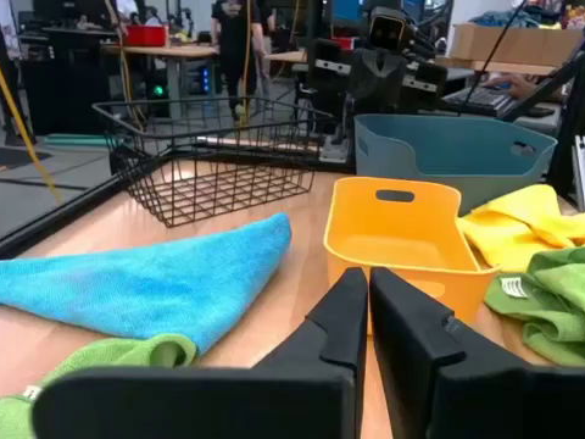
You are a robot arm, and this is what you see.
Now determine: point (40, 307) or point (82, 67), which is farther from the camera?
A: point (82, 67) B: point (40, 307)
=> A: point (82, 67)
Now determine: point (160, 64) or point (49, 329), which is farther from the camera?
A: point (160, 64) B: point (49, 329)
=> A: point (160, 64)
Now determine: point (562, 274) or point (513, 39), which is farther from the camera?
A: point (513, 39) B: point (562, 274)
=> A: point (513, 39)
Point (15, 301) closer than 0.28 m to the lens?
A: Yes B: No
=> B: No
